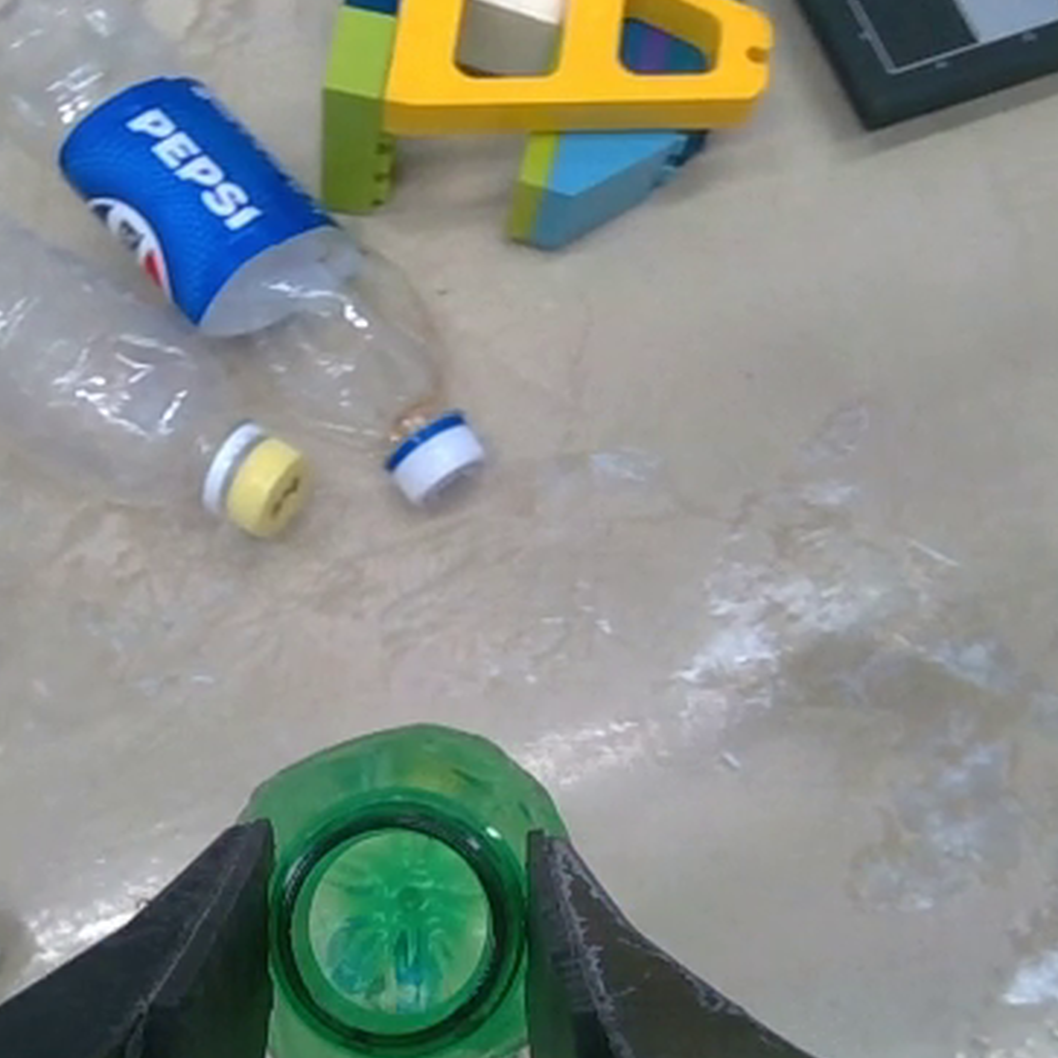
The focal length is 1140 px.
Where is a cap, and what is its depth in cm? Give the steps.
Pixel: (438, 456)
Endpoints: (398, 482), (472, 436)
Size in pixels = √((472 - 398)² + (482 - 436)²) = 87 px
Actual size ≈ 2.8 cm
Depth = focal length · actual size / size in pixels = 1140 · 2.8 / 87 = 36.7 cm
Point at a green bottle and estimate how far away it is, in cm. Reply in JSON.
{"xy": [400, 826], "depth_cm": 13.8}
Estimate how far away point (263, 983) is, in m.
0.131
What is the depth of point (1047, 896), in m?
0.354
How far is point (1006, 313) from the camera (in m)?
0.403
